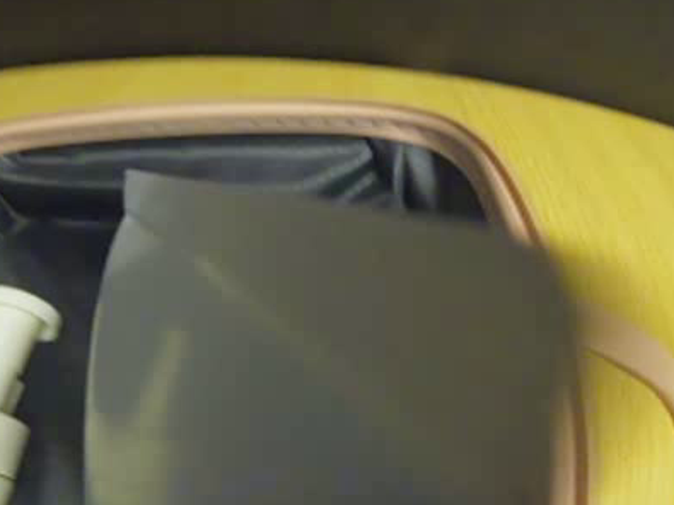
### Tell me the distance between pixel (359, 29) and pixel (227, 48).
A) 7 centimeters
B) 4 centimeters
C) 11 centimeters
C) 11 centimeters

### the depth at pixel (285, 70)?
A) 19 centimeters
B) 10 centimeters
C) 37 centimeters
C) 37 centimeters

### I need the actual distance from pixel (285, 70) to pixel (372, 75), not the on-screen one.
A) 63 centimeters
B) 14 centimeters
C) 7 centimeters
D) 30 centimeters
C) 7 centimeters

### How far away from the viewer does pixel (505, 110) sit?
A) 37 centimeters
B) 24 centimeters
A) 37 centimeters

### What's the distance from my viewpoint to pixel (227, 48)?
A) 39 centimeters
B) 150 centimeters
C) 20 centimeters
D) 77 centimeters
A) 39 centimeters

